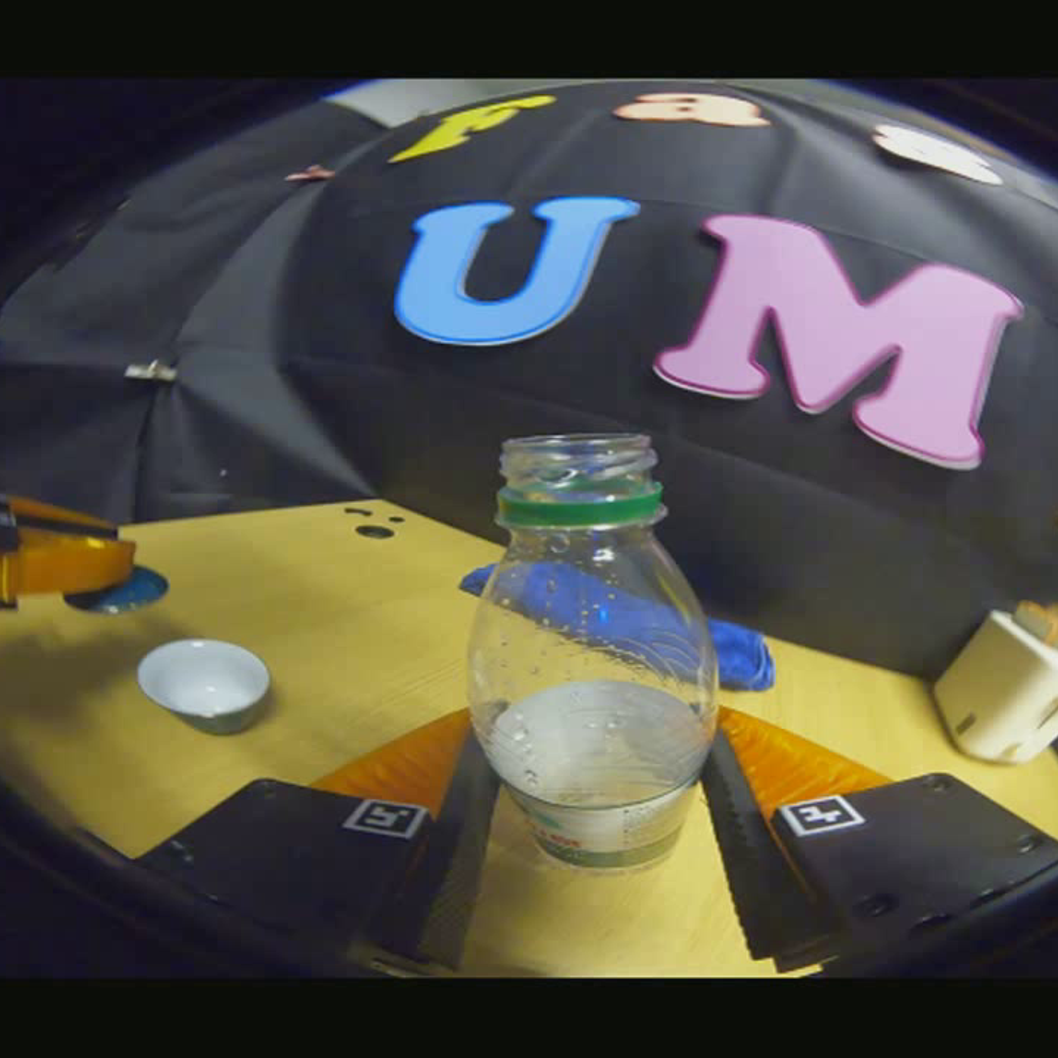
Any idea how wide the bottle is (centimetres)? Tell me briefly.
5.5 cm wide.
How much distance separates the camera from the bottle (centimetres)? Tell me briefly.
The bottle sits about 9.0 cm away.
